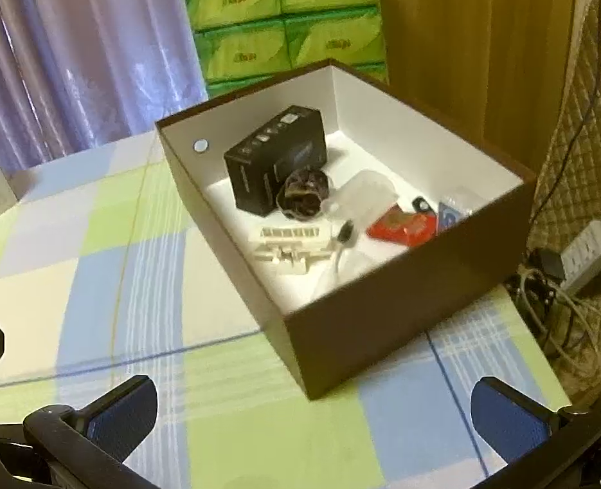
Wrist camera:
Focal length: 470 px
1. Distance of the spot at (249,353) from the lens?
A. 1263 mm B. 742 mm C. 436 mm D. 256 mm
C
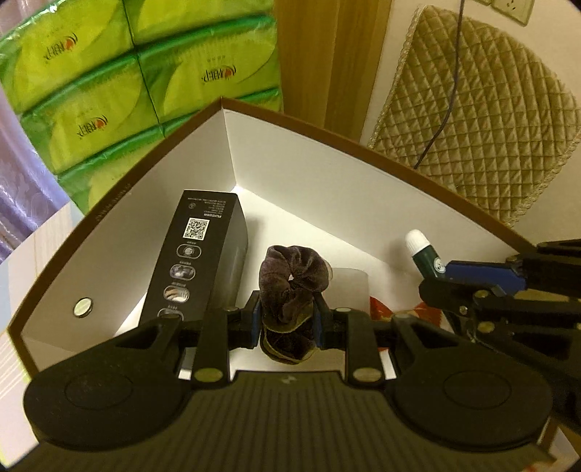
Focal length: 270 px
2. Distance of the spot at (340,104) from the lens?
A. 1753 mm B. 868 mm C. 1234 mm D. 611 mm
D
